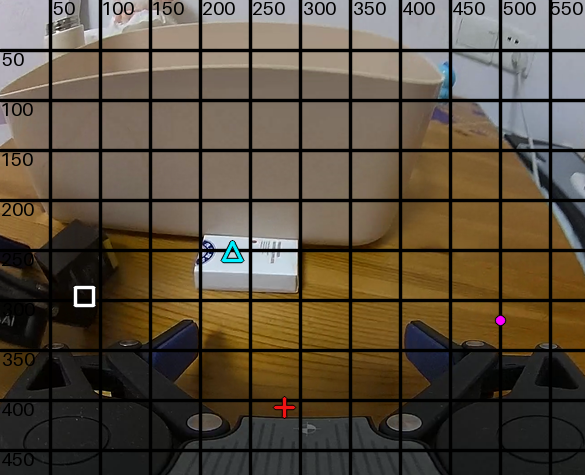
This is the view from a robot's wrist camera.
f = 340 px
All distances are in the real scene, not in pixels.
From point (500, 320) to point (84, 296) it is 247 mm.
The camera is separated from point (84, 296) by 158 mm.
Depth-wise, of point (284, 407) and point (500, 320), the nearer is point (284, 407).
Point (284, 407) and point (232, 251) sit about 91 mm from each other.
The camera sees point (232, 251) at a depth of 191 mm.
